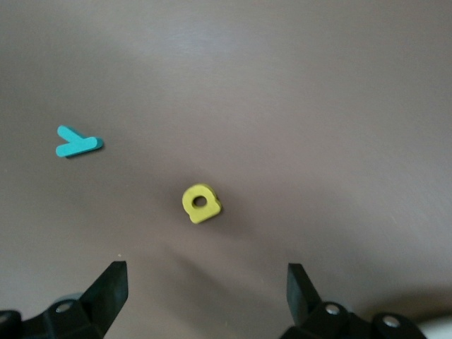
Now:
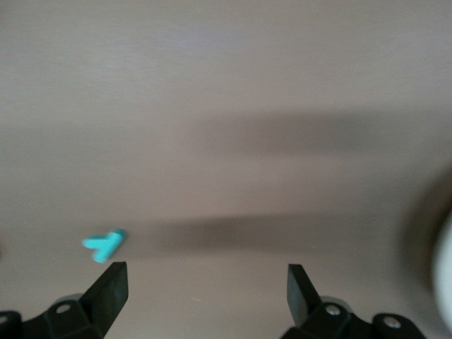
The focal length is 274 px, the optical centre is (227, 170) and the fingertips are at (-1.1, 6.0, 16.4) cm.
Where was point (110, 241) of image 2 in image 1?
[85, 143]
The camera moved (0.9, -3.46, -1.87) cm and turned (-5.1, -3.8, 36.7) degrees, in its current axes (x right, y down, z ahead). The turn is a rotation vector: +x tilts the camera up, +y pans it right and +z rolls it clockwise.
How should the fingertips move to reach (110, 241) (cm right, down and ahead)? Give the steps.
Same point in image 1: (85, 143)
Lens distortion: small
With the camera's turn undone = (85, 143) rotated by (5.1, 3.8, -36.7) degrees = (111, 203)
Parallax in y = 203 - 241 = -38 px
Pixels from centre = 203 - 170 = 33 px
Depth = (focal length * move down - pixels from centre * move ahead) / parallax = (274 * (-3.46) - 33 * (-1.87)) / (-38) = (-948.04 - (-61.71)) / (-38) = -886.33 / (-38) = 23.3 cm
Right of the camera: about -10.1 cm
Down from the camera: about 6.1 cm
Offset = (right, down, depth) - fingertips = (-10.1, 6.1, 23.3) - (-1.1, 6.0, 16.4) = (-9.0, 0.1, 6.9) cm
Would the fingertips close on that exact spot? no
